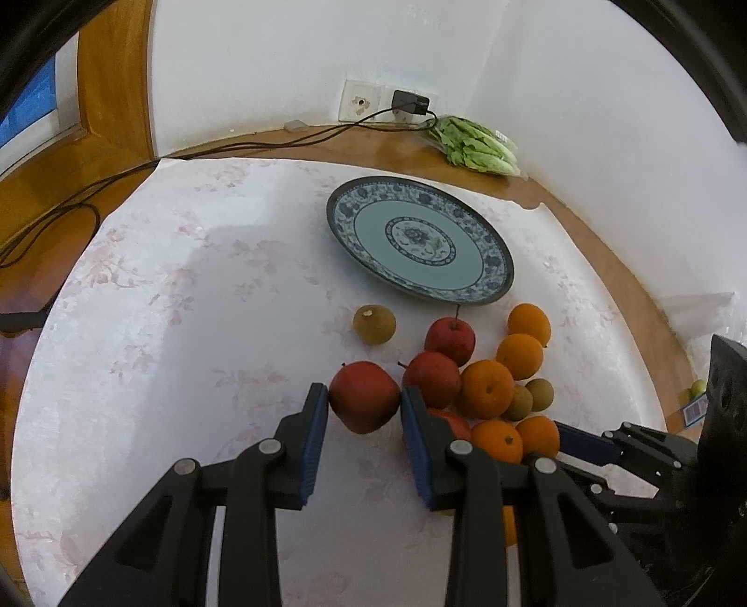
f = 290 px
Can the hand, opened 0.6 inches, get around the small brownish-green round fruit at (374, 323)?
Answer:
no
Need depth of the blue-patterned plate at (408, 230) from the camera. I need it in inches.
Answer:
Somewhere near 9.9 inches.
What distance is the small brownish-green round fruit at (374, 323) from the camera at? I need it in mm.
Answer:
The depth is 164 millimetres.
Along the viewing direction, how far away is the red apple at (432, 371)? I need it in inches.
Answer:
It's 5.6 inches away.
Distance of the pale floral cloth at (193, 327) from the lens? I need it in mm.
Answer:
Roughly 153 millimetres from the viewpoint.
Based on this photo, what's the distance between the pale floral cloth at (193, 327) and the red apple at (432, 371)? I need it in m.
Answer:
0.141 metres or so.
